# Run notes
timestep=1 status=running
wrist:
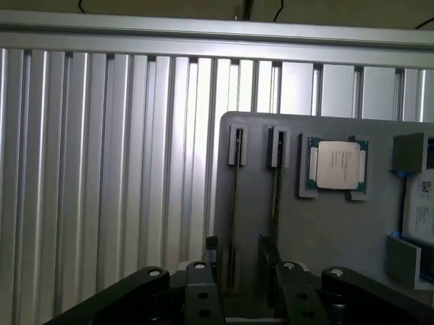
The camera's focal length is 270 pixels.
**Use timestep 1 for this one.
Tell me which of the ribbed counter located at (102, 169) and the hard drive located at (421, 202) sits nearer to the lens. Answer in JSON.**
{"value": "hard drive"}

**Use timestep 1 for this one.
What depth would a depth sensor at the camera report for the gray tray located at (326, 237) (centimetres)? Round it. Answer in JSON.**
{"value_cm": 25}

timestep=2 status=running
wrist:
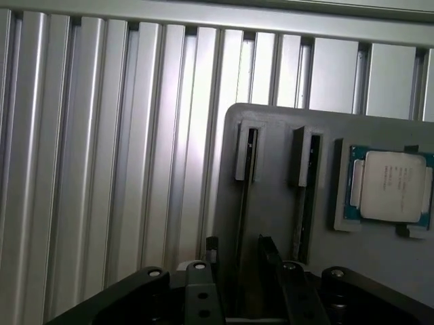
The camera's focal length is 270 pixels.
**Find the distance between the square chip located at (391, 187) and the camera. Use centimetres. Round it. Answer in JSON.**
{"value_cm": 16}

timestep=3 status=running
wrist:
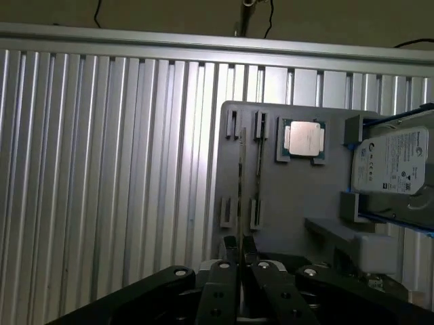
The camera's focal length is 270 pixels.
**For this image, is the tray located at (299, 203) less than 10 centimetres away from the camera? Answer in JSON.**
{"value": false}

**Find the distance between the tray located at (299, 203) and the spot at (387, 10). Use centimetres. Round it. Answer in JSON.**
{"value_cm": 136}

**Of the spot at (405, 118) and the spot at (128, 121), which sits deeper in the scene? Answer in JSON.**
{"value": "spot at (128, 121)"}

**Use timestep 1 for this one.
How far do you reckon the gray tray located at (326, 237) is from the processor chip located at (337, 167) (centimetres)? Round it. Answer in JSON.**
{"value_cm": 7}

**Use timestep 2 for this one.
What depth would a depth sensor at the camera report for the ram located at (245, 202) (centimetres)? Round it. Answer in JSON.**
{"value_cm": 17}

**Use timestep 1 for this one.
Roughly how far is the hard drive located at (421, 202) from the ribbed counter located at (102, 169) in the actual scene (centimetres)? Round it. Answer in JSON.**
{"value_cm": 28}

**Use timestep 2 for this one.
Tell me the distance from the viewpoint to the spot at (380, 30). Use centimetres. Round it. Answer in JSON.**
{"value_cm": 18}

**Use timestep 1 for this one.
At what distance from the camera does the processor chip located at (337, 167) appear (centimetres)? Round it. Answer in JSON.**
{"value_cm": 23}

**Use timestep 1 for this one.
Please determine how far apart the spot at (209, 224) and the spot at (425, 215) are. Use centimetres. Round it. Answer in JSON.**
{"value_cm": 18}

